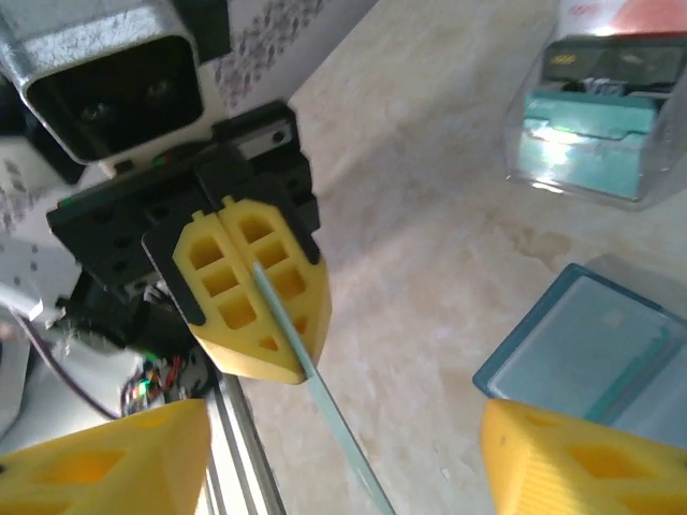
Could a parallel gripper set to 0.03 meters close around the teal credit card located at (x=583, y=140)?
No
